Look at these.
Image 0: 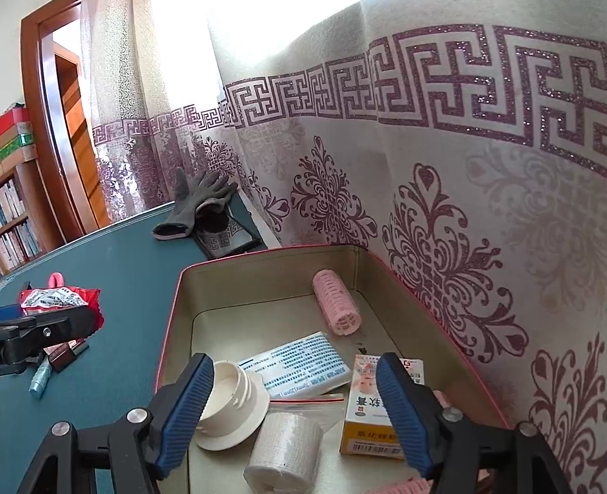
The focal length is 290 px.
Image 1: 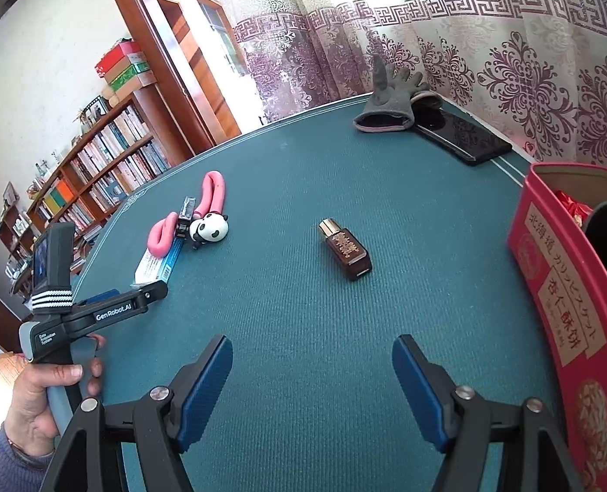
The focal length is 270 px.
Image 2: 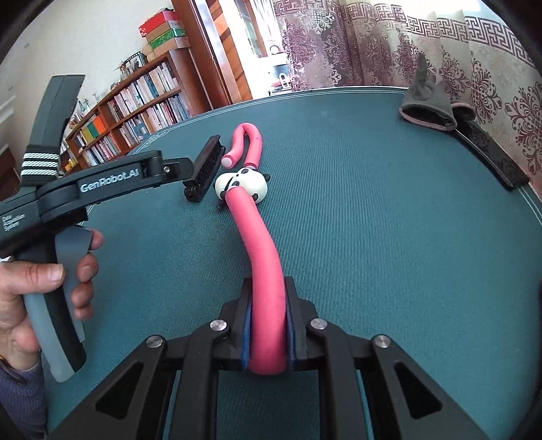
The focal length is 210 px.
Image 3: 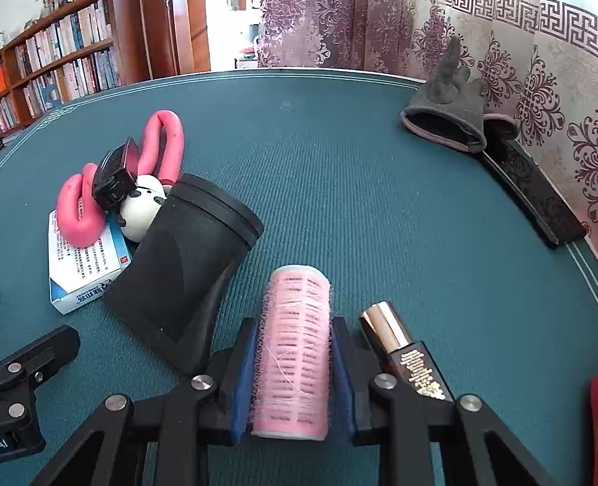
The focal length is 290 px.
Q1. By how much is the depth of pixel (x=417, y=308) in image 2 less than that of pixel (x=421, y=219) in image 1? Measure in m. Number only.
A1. 0.115

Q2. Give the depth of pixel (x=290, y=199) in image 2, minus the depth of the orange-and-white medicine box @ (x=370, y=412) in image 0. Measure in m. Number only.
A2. 0.050

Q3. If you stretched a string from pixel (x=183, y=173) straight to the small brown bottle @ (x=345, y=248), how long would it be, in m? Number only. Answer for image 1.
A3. 0.482

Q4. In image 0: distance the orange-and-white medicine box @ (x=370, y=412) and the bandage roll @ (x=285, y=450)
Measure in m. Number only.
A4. 0.049

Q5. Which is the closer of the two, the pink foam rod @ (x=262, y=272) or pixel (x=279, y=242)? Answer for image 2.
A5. pink foam rod @ (x=262, y=272)

